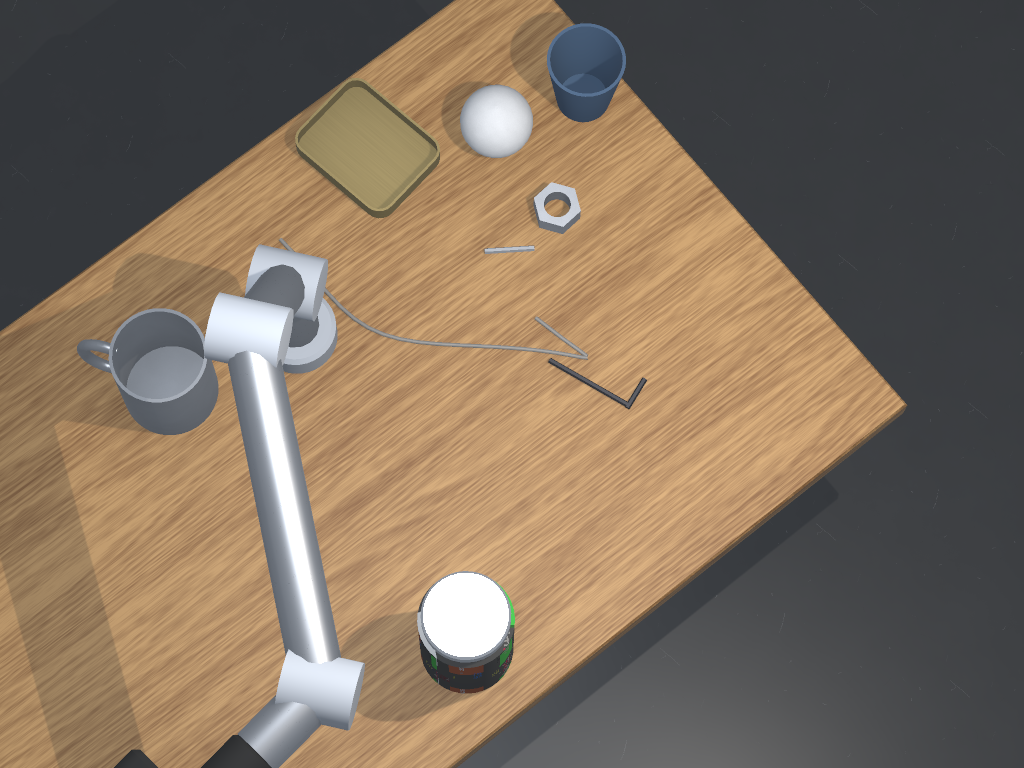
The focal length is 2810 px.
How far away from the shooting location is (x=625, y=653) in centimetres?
316.9

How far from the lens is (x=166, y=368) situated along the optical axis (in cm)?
252.2

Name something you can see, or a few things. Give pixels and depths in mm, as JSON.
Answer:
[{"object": "cup", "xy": [585, 70], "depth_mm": 2602}, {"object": "hex key", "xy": [600, 388], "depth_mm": 2520}]

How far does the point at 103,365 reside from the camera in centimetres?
249.4

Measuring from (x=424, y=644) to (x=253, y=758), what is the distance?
0.22 meters

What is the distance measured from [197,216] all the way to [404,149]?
0.655 ft

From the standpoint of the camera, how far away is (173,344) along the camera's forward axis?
252.3 cm

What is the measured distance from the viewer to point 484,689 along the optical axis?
2.44m

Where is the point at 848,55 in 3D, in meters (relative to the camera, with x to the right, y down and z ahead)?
(0.405, -0.395, 3.379)

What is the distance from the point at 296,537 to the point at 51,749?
15.01 inches

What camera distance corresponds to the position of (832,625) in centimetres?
318.0

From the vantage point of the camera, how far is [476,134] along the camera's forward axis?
2537 mm

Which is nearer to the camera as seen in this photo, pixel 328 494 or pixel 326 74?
pixel 328 494

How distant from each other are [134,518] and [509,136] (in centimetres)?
47.9

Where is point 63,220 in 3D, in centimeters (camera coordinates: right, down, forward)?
(-52.9, -19.3, 330.9)

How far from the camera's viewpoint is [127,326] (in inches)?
95.81

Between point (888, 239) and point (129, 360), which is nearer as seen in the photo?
point (129, 360)

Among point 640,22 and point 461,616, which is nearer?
point 461,616
